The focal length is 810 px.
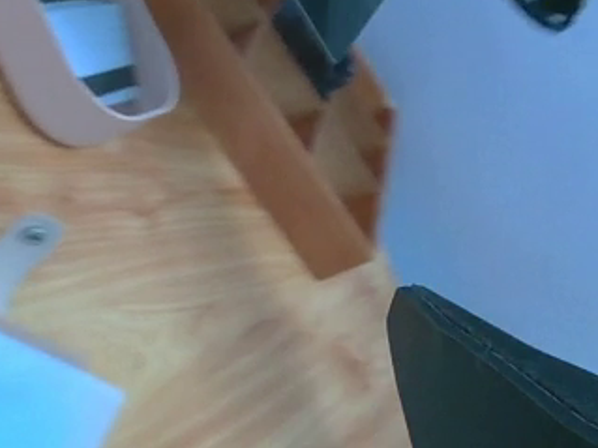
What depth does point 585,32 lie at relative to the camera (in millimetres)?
737

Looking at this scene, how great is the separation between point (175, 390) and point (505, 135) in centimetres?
46.1

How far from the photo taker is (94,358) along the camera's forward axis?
37.5 centimetres

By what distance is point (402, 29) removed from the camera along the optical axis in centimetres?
79.7

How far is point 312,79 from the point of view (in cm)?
63.5

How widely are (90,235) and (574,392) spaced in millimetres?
338

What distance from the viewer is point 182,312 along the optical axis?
45.3cm

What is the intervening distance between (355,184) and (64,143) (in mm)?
290

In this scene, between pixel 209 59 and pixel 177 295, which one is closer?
pixel 177 295

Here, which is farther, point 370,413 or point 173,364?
point 370,413

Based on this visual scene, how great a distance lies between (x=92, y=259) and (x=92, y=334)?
0.136 ft

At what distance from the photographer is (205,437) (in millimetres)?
427

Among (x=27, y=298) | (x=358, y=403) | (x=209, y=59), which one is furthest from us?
(x=358, y=403)

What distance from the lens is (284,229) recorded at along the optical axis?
1.960 ft

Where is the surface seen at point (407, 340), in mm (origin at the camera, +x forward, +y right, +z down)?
(146, 18, 20)

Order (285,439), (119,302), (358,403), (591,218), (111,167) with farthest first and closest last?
(591,218) → (358,403) → (285,439) → (111,167) → (119,302)

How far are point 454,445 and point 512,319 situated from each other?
0.688 metres

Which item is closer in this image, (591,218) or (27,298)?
(27,298)

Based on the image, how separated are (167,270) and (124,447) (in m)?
0.116

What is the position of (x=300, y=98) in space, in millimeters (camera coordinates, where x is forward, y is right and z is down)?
(625, -1, -96)

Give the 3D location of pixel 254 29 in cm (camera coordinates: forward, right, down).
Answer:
(59.4, -3.5, -14.3)

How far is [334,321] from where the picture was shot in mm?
620

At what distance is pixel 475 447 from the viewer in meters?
0.115
